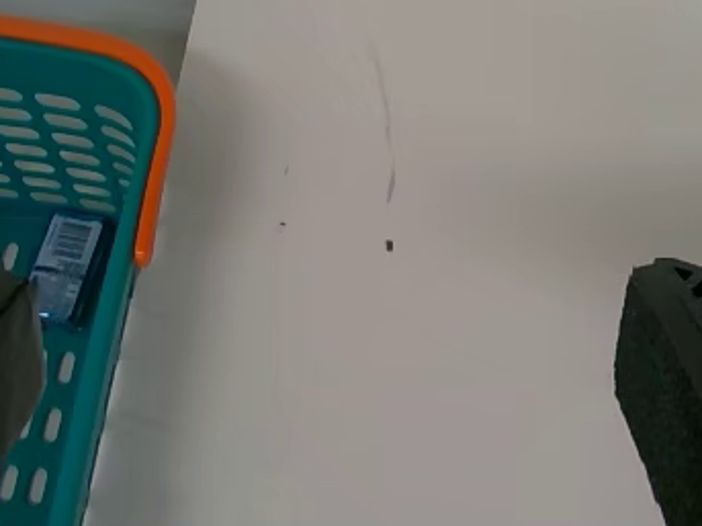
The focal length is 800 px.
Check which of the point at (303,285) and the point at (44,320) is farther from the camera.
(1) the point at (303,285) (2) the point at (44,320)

(2) the point at (44,320)

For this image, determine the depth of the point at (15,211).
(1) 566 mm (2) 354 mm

(1) 566 mm

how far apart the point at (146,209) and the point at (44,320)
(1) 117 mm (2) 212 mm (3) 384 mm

(2) 212 mm

